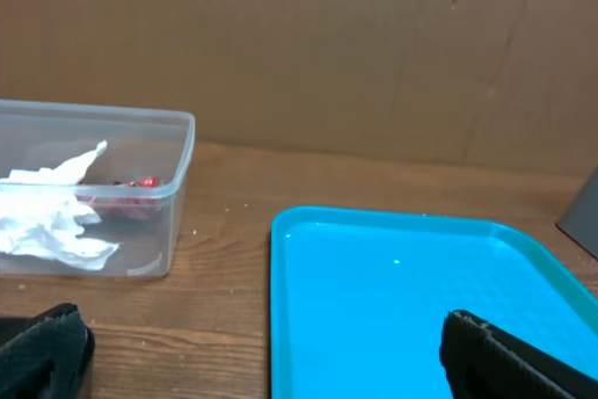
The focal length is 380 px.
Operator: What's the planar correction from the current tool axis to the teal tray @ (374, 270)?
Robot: 10.9 cm to the right, then 16.3 cm down
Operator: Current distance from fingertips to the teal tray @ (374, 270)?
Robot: 30.2 cm
